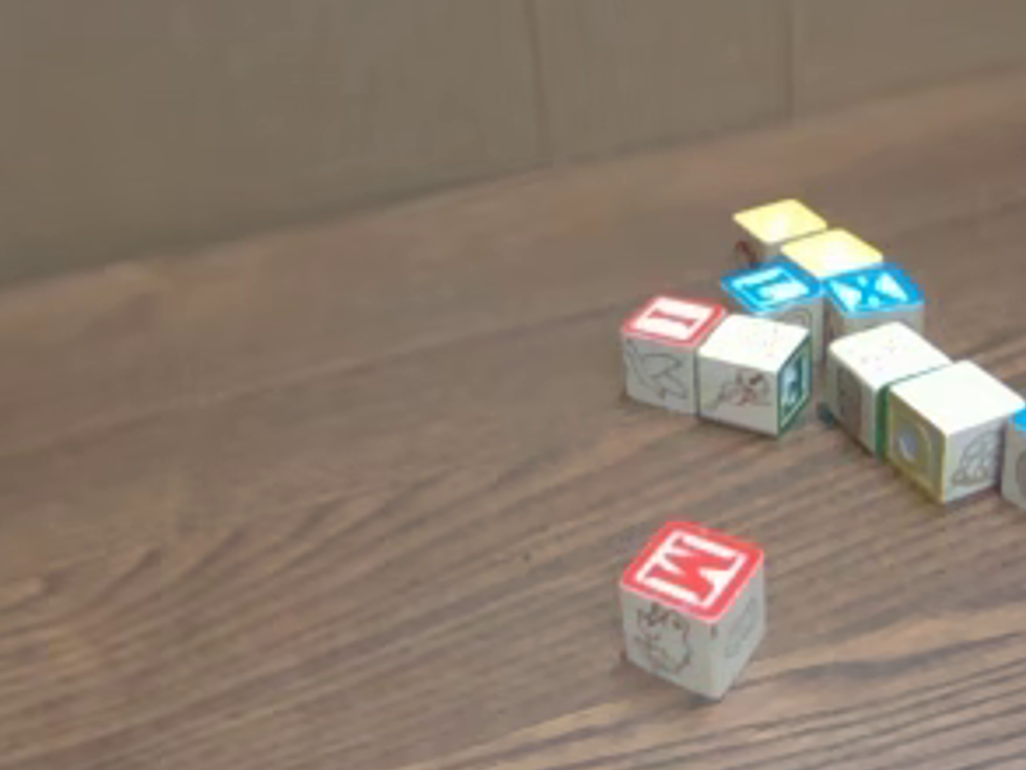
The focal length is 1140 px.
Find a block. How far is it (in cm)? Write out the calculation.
Pixel: (695, 614)
Edge pixels: (624, 573), (761, 636)
Span in the image = sqrt((761 - 624)^2 + (636 - 573)^2) = 151 px
Real span ≈ 4.1 cm
Depth = focal length * real span / span in the image = 1140 * 4.1 / 151 = 31.0 cm
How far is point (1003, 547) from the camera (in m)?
0.338
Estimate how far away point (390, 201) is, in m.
0.631
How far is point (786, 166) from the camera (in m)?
0.596
